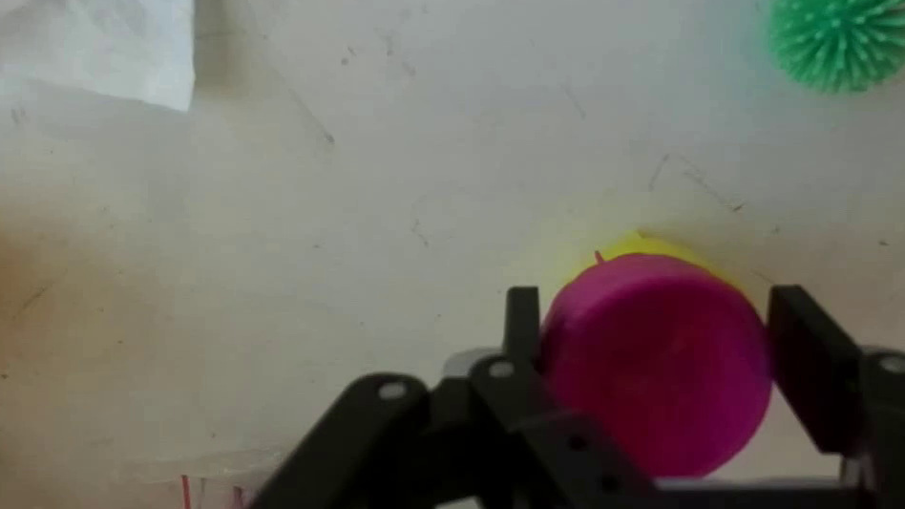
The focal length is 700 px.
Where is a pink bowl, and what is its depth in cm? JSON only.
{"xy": [660, 373], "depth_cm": 18.2}
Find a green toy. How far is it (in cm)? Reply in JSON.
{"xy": [849, 18], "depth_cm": 18.0}
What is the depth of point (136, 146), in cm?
19.6
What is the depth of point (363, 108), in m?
0.198
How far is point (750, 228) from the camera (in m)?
0.230
